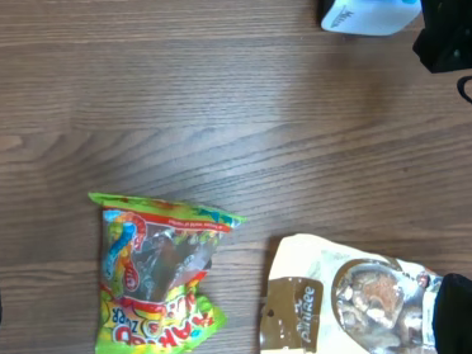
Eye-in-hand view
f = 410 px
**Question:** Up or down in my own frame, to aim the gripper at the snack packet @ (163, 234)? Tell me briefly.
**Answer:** It's down in the gripper's frame.

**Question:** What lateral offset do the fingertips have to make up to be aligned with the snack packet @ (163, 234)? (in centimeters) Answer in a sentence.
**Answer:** The side-to-side move that centers the gripper on the snack packet @ (163, 234) is 4 centimeters to the left.

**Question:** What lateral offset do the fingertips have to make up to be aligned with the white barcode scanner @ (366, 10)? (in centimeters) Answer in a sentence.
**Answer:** The side-to-side move that centers the gripper on the white barcode scanner @ (366, 10) is 15 centimeters to the right.

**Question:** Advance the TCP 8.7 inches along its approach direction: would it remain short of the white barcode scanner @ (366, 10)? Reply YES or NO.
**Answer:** YES

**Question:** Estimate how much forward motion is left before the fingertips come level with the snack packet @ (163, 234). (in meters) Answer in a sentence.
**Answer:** The forward offset of the snack packet @ (163, 234) from the gripper's fingertips along the gripper's axis is 0.23 meters.

